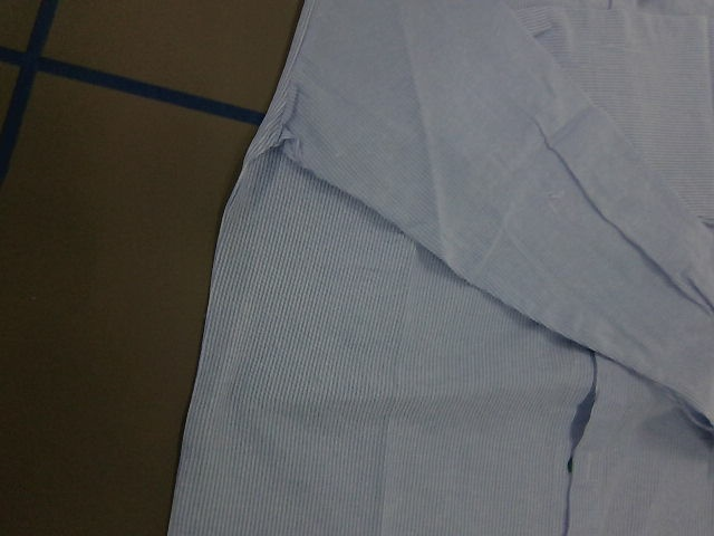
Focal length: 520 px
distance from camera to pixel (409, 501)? 33.8 cm
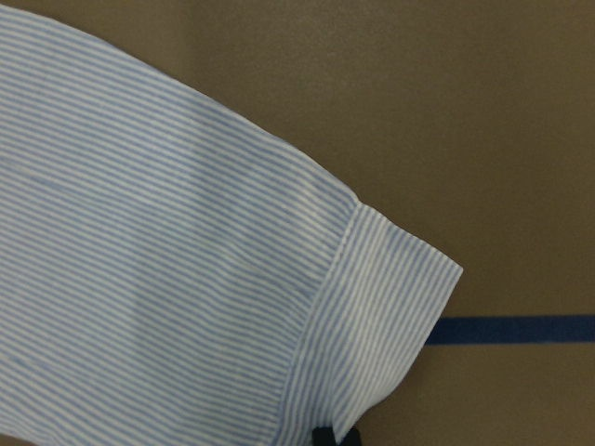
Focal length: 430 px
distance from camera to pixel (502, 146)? 14.8 cm
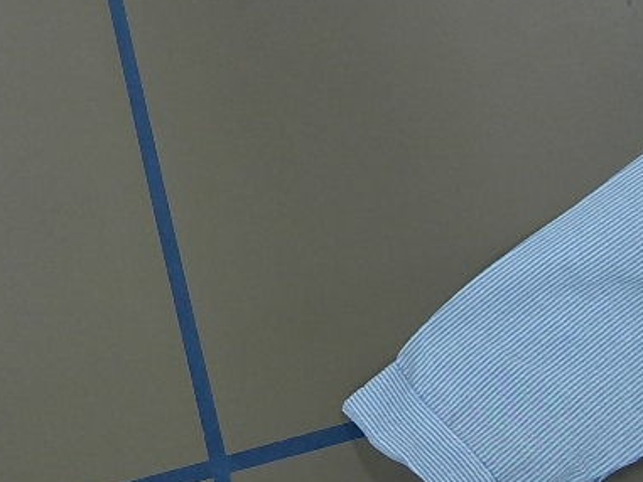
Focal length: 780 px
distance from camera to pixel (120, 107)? 50.7 cm
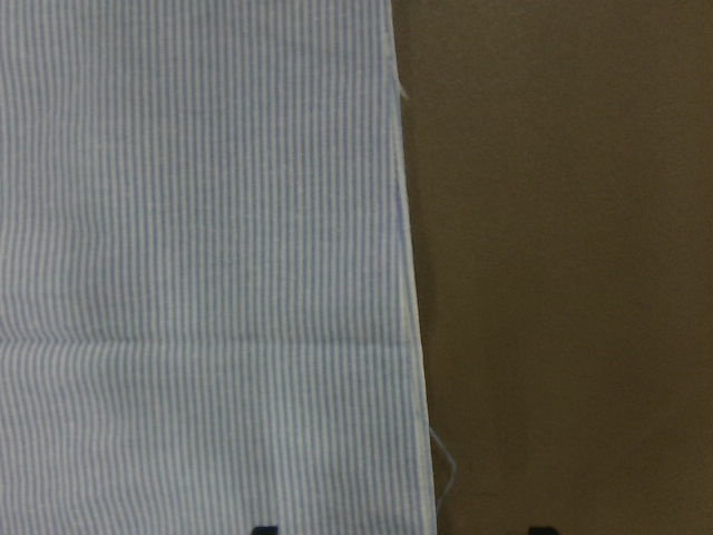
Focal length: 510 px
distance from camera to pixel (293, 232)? 15.6 cm
